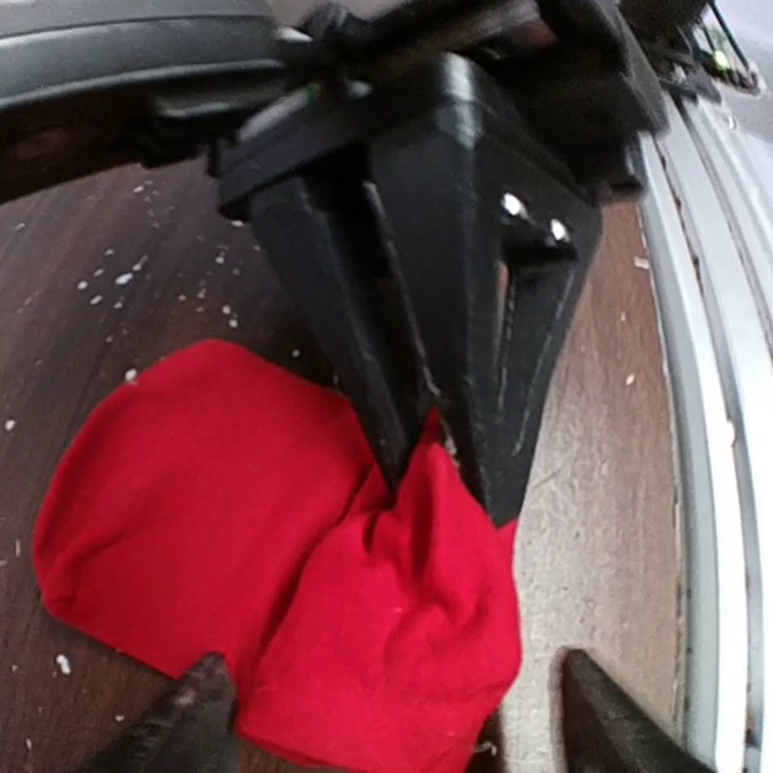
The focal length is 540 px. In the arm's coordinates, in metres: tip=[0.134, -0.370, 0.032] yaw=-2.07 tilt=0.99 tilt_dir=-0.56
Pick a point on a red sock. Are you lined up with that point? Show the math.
Red sock: pixel (219, 516)
Spot straight below the gripper: (395, 677)
Offset right in the picture ≈ -0.040 m
Offset up in the picture ≈ 0.035 m
Picture right, in the arm's axes = (cos(yaw), sin(yaw)) = (cos(-2.07), sin(-2.07)) = (-0.479, -0.878)
Picture up, in the arm's axes = (-sin(yaw), cos(yaw)) = (0.878, -0.479)
Move = offset right × picture right + offset up × picture up = -0.040 × (-0.479, -0.878) + 0.035 × (0.878, -0.479) = (0.050, 0.018) m
New position = tip + move = (0.134, -0.370) + (0.050, 0.018) = (0.184, -0.352) m
Distance to move = √(0.050² + 0.018²) = 0.053 m
Lined up (within 0.02 m)? 0.053 ≥ 0.02, so no
